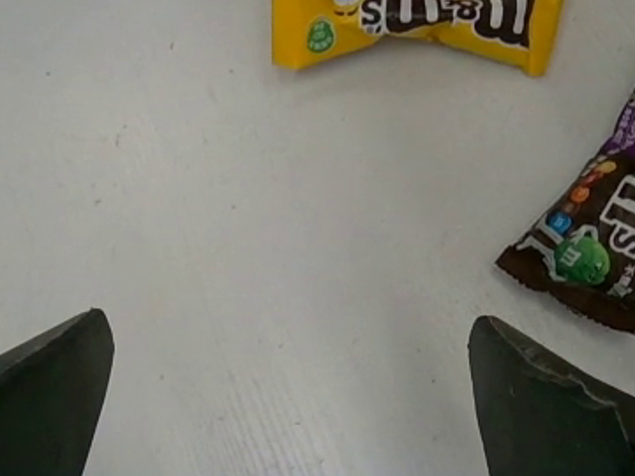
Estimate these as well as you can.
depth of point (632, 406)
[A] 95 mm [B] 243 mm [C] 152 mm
[A] 95 mm
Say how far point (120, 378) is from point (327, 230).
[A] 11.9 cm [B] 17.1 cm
[A] 11.9 cm
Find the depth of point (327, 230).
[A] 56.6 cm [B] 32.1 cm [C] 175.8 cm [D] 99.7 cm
[B] 32.1 cm
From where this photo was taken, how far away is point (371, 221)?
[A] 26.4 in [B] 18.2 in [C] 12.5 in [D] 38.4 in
[C] 12.5 in
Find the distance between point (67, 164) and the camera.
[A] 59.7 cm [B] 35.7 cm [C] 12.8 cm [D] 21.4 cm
[B] 35.7 cm
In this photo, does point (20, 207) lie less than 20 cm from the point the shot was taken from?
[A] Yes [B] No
[B] No
